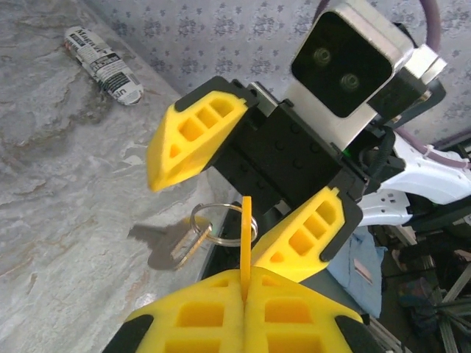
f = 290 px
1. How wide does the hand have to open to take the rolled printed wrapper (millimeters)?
64 millimeters
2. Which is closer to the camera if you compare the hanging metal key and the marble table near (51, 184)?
the marble table
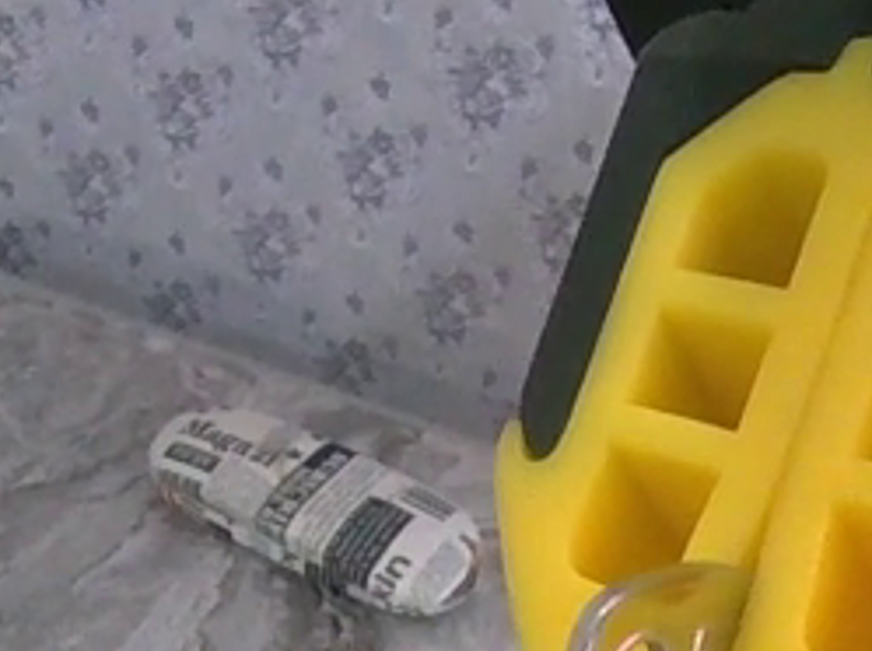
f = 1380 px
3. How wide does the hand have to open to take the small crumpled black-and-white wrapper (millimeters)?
63 millimeters
